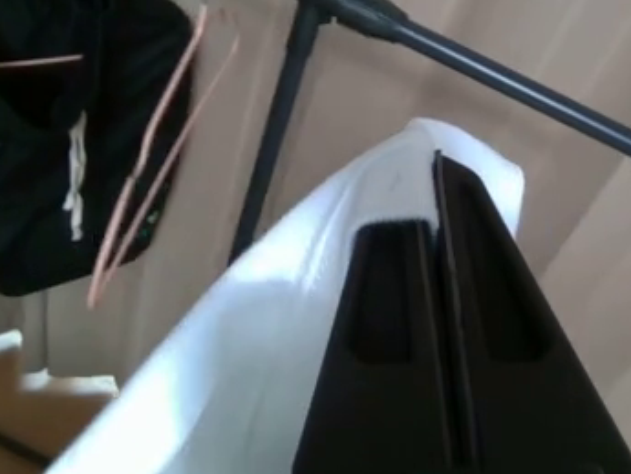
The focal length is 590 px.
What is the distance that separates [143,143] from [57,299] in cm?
58.8

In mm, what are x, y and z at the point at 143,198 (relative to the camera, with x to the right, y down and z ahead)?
(-241, -56, 873)

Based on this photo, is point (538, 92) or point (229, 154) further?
point (229, 154)

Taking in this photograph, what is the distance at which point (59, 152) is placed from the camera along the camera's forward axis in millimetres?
659

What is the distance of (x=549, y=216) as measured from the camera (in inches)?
30.15

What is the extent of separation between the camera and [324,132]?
828 mm

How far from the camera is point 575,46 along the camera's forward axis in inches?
24.86

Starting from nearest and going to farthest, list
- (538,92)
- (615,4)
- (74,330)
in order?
1. (538,92)
2. (615,4)
3. (74,330)

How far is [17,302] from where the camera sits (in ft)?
4.66

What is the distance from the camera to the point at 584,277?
2.607 feet

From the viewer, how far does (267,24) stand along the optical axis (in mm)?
795

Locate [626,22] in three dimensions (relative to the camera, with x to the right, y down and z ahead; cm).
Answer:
(34.0, -23.4, 59.9)

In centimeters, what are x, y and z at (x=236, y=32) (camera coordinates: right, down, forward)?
(-10.5, -28.0, 81.0)

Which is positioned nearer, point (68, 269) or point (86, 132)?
point (86, 132)

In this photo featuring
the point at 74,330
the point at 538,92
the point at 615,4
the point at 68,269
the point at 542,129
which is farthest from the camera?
the point at 74,330

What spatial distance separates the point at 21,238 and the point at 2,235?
35 millimetres

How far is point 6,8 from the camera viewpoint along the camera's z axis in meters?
0.59

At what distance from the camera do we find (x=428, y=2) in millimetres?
680

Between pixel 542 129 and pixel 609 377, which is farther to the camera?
pixel 609 377

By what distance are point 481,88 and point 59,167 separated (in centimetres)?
49.7

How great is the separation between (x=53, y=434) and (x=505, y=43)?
48.63 inches

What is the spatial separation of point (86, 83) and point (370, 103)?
34.8 cm

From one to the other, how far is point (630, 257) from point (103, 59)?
2.255 feet
